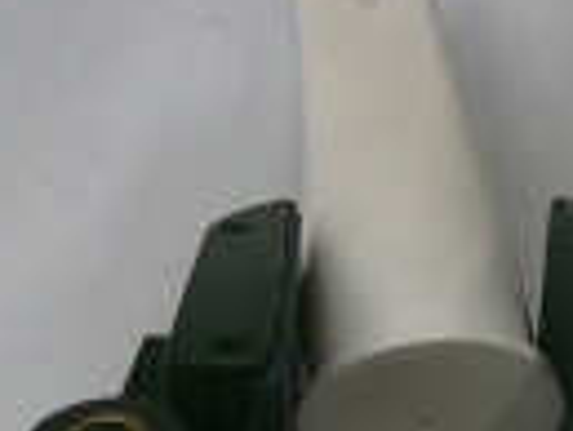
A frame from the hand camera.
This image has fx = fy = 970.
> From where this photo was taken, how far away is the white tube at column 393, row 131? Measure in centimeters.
About 11 centimeters
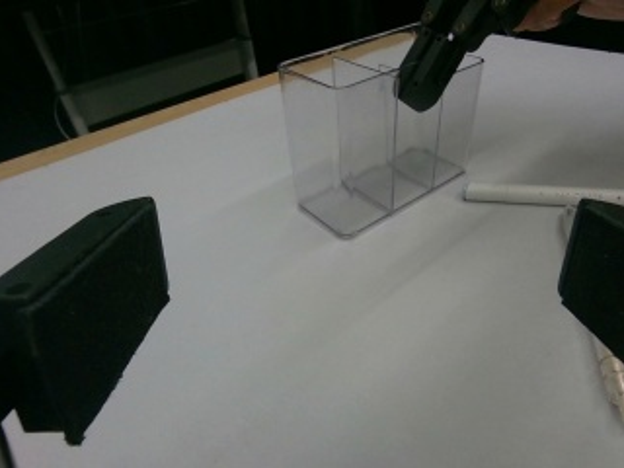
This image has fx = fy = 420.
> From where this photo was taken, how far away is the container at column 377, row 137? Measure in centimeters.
About 25 centimeters
